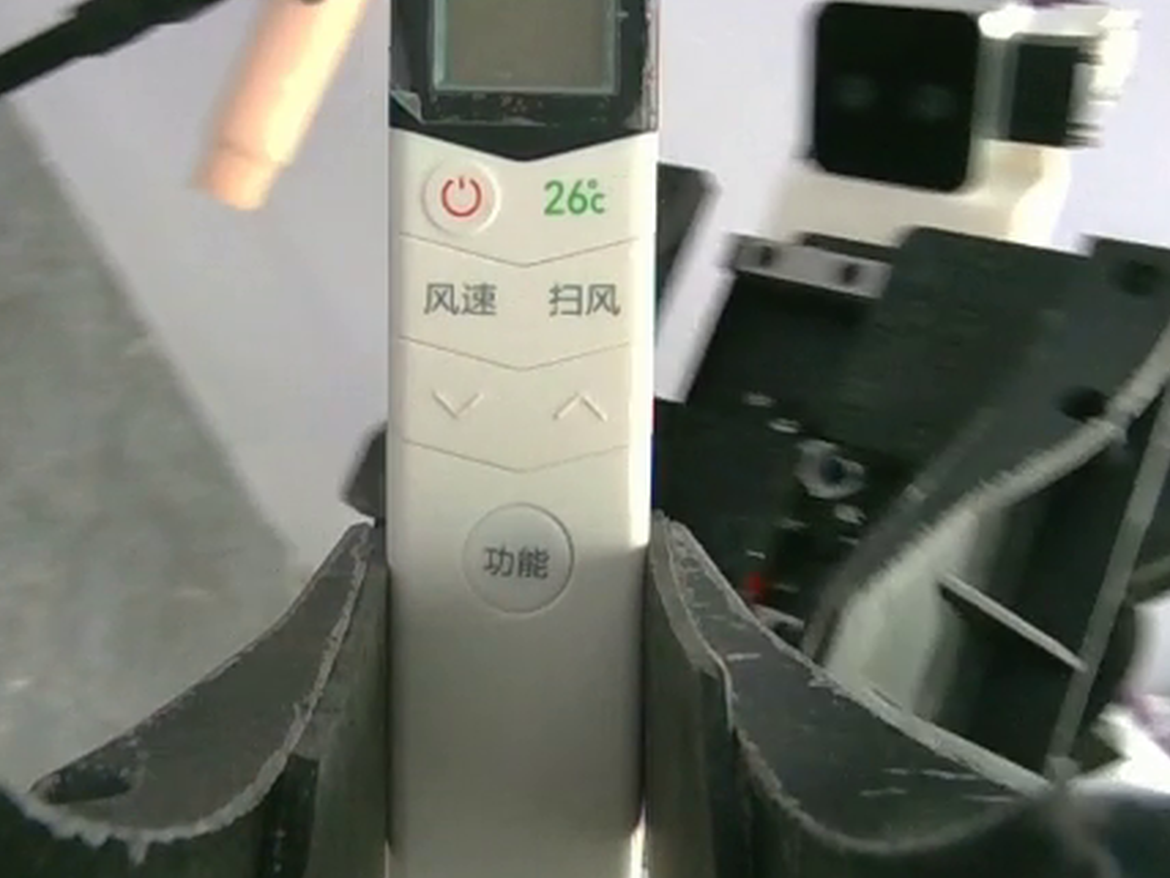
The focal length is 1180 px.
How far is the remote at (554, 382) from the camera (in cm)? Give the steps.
Actual size: about 2.7 cm
Edge pixels: (393, 381), (652, 384)
Apparent size = sqrt((652 - 393)^2 + (384 - 381)^2) = 259 px
Depth = focal length * actual size / apparent size = 1180 * 2.7 / 259 = 12.3 cm
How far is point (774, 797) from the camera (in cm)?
7.0
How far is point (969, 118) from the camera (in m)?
0.257
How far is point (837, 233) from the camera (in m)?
0.274
